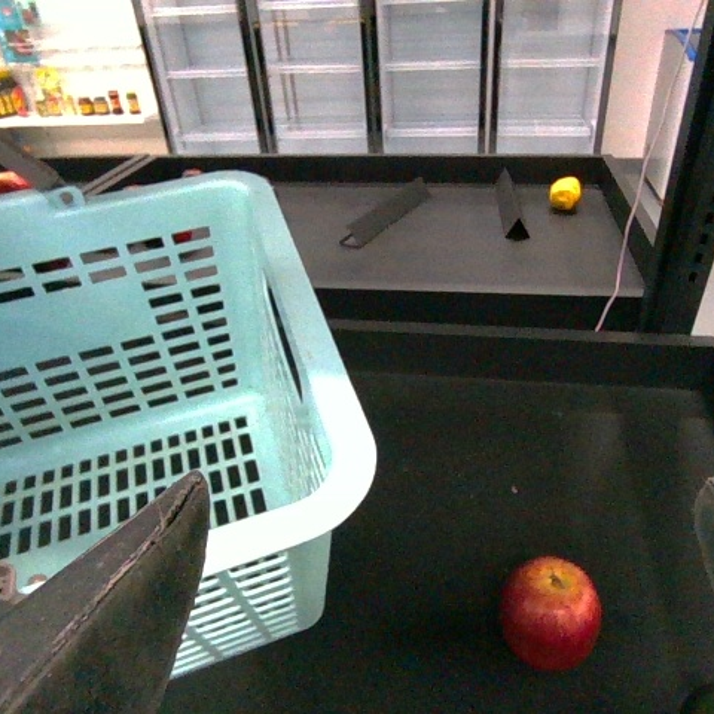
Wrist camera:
The distance separating the apple from the fingertips is 40.5 cm.
